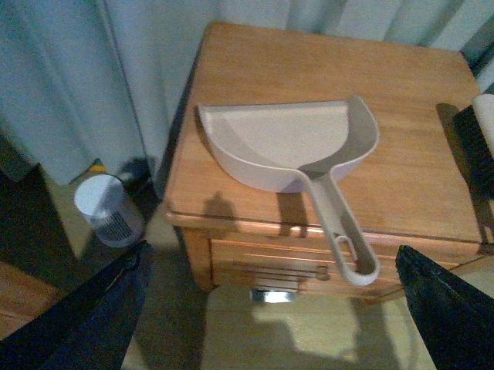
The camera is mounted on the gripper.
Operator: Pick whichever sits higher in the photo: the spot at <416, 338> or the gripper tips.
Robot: The gripper tips.
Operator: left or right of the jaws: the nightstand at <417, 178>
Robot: Right.
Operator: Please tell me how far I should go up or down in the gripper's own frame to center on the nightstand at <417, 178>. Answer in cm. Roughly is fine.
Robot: 12 cm down.
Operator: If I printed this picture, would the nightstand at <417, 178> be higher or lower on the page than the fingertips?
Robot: Higher.
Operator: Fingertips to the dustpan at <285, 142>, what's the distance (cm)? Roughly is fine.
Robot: 34 cm.
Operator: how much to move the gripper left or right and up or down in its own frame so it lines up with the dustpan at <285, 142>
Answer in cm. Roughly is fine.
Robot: 5 cm right / 9 cm down.
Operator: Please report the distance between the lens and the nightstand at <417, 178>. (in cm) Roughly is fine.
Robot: 41 cm.
